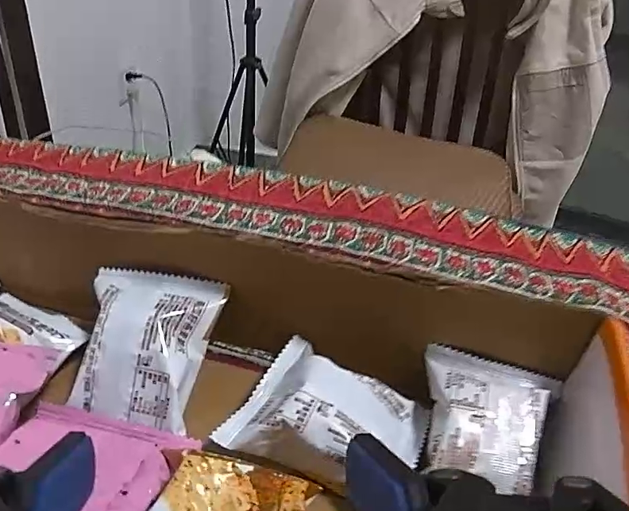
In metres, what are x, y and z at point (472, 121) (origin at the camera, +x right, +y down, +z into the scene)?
(0.283, -0.237, 1.008)

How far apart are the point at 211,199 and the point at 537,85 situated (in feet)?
2.385

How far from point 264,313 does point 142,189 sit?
7.30 inches

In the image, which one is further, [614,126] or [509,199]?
[614,126]

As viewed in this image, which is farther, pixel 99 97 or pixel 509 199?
pixel 99 97

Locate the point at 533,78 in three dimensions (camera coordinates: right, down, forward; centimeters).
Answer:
(37.0, -29.6, 90.9)

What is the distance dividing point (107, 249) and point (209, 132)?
161.6cm

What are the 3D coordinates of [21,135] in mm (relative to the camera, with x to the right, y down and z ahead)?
(-518, -226, 955)

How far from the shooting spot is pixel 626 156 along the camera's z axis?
204.5cm

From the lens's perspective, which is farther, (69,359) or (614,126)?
(614,126)

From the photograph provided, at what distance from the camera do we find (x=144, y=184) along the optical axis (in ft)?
1.316

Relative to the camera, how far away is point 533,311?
0.224 metres

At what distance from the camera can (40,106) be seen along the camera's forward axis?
0.969 m

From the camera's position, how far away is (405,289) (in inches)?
9.16

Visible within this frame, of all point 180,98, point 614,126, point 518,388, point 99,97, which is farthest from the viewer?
point 614,126

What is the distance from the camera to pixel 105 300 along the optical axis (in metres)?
0.245

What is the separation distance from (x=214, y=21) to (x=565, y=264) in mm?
1519

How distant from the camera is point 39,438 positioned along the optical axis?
19.8 cm

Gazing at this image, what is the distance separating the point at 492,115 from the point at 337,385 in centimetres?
87.6

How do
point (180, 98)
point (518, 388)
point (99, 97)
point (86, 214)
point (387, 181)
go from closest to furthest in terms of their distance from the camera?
point (518, 388)
point (86, 214)
point (387, 181)
point (99, 97)
point (180, 98)

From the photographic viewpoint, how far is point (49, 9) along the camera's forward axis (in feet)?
3.393

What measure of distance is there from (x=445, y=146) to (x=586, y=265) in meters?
0.670

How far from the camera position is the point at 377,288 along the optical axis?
23.5cm
